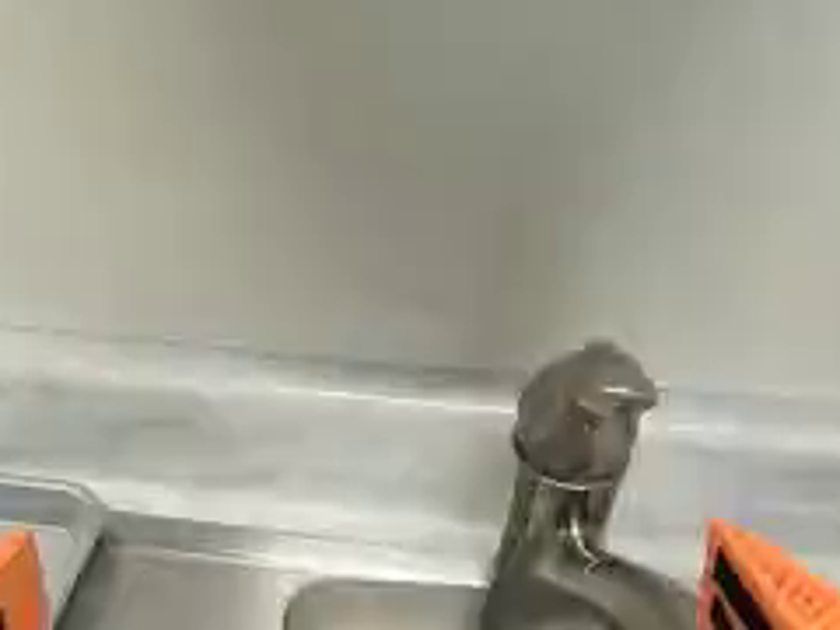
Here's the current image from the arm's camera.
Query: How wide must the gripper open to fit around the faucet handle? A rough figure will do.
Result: 5 cm.
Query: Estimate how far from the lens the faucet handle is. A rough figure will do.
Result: 31 cm.
